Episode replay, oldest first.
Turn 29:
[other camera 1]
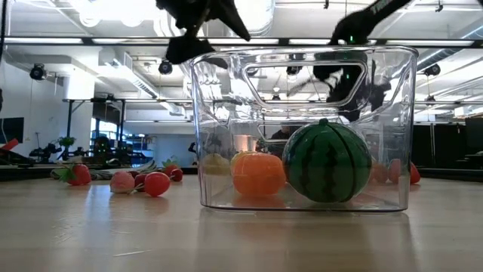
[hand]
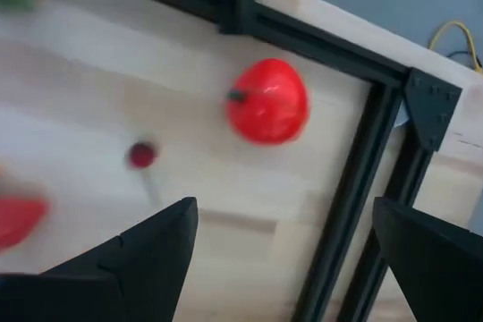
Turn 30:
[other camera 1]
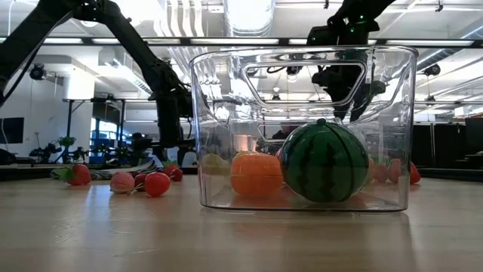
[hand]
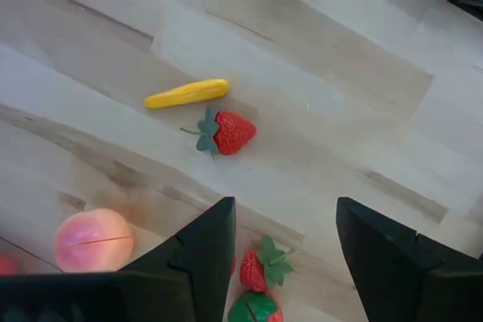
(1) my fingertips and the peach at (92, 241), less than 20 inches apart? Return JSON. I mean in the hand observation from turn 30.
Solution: {"answer": true}
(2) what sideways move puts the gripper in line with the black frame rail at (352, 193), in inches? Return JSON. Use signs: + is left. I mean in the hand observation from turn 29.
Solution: {"left_in": -2.6}
